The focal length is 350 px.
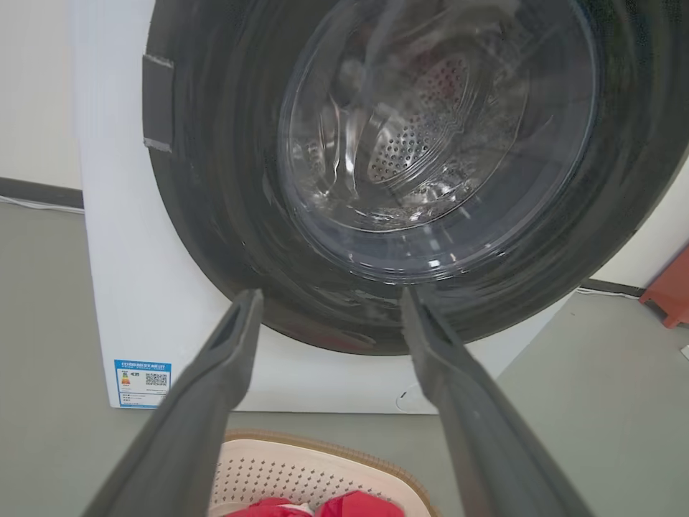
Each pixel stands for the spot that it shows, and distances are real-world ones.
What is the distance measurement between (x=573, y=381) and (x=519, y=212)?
25.52 inches

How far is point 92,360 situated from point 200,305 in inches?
12.54

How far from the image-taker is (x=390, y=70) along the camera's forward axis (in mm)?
301

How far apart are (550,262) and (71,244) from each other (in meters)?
0.902

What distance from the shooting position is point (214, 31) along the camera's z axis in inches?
8.41

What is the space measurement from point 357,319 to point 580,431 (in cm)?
63.2

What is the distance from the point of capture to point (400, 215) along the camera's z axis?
1.327ft

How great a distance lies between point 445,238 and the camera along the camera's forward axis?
0.420 meters

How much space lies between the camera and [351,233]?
38.8cm

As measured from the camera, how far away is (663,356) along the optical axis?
40.04 inches

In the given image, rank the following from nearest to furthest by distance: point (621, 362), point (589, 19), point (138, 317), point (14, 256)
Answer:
point (589, 19), point (138, 317), point (14, 256), point (621, 362)

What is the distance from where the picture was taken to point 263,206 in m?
0.314

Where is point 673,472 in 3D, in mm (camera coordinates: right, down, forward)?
(672, 437, 697)

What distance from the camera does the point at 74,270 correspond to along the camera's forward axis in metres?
0.686

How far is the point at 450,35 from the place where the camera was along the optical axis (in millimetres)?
287

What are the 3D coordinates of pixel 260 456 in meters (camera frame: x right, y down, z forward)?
(-0.099, 0.232, 0.406)

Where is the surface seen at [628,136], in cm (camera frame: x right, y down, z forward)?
(26.7, -11.5, 32.2)

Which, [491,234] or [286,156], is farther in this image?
[491,234]

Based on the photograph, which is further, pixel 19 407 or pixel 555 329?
pixel 555 329

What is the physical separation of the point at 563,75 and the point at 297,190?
265 millimetres

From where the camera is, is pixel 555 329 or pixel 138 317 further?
pixel 555 329

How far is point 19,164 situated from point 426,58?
1040 millimetres

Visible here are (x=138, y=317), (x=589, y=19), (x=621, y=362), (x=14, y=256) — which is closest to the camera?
(x=589, y=19)
